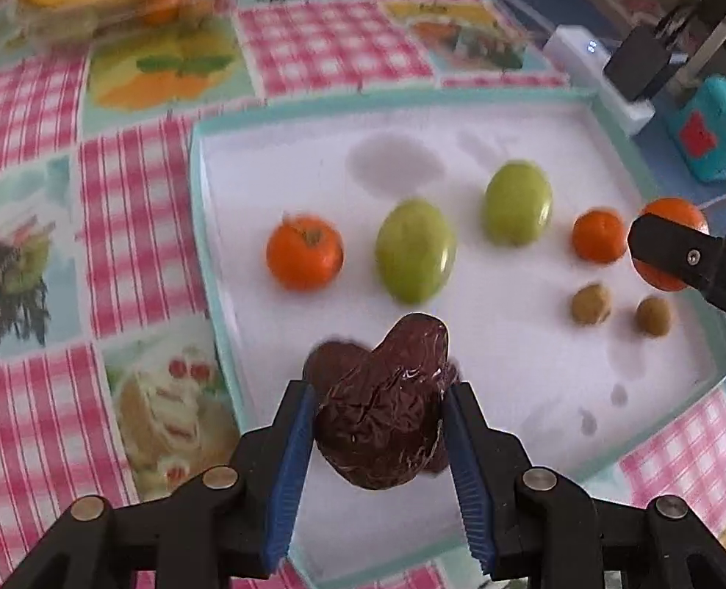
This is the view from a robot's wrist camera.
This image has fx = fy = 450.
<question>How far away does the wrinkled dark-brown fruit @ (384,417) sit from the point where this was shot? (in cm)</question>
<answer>10.9 cm</answer>
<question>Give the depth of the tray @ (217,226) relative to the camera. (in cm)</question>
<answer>22.0 cm</answer>
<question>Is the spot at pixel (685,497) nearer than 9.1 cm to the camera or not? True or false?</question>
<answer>False</answer>
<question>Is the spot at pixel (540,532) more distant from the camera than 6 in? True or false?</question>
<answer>False</answer>
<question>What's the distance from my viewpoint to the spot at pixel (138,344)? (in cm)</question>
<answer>19.5 cm</answer>
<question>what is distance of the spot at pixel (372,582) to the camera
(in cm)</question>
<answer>15.4 cm</answer>
